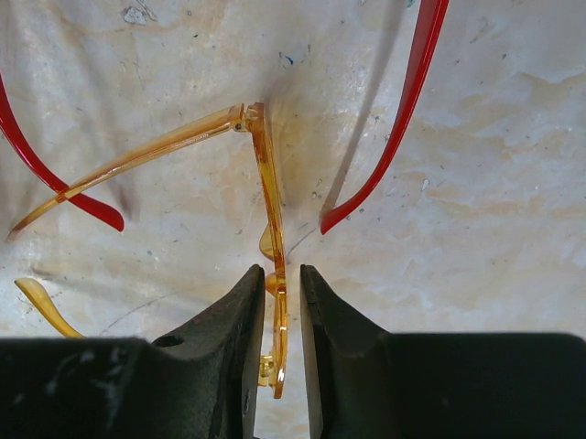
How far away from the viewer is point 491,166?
0.16 metres

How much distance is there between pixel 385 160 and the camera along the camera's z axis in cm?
16.1

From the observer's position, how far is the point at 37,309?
211mm

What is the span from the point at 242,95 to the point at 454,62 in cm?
8.5

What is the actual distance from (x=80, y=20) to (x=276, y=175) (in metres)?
0.10

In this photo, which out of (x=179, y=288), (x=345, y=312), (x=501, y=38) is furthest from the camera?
(x=179, y=288)

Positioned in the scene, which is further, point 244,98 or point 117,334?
point 117,334

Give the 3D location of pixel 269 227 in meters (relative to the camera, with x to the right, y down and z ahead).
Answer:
(-0.011, 0.002, 0.175)

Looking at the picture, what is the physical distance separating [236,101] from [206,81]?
0.01m

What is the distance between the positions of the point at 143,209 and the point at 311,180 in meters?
0.08

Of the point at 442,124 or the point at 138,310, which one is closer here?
the point at 442,124

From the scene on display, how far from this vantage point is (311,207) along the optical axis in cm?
17.4

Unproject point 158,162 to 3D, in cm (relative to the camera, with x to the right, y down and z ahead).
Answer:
(-6.1, -2.7, 16.2)

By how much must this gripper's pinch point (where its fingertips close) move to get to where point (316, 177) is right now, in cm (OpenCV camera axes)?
(1.5, -4.1, 1.7)

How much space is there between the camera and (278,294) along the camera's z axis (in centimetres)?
18.6

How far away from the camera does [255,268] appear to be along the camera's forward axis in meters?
0.14

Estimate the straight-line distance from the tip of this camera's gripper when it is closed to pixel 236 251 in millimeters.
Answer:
47

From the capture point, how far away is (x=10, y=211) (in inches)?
6.90

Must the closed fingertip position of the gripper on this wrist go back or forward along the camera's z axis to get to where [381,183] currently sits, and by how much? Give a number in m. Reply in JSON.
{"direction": "forward", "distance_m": 0.018}

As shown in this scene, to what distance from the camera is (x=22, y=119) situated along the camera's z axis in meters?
0.15

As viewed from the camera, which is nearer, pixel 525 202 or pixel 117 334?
pixel 525 202

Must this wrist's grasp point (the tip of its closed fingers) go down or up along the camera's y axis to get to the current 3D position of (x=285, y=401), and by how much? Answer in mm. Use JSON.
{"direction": "down", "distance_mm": 112}

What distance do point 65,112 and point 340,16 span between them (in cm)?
11.8

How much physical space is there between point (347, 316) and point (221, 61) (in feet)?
0.35

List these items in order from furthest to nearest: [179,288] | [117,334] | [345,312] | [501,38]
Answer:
[117,334]
[179,288]
[501,38]
[345,312]

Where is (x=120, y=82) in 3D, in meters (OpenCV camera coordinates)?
(-0.069, -0.056, 0.143)

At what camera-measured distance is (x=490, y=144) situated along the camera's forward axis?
0.517 feet
